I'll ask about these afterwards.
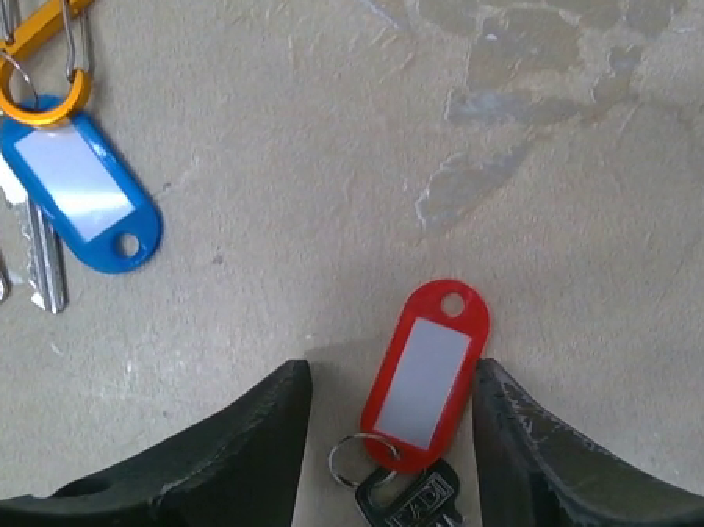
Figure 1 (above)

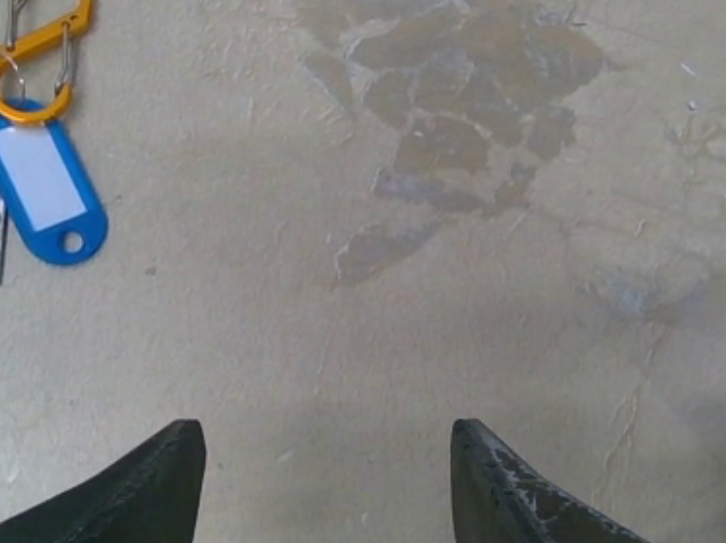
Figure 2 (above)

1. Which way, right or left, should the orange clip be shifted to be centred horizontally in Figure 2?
right
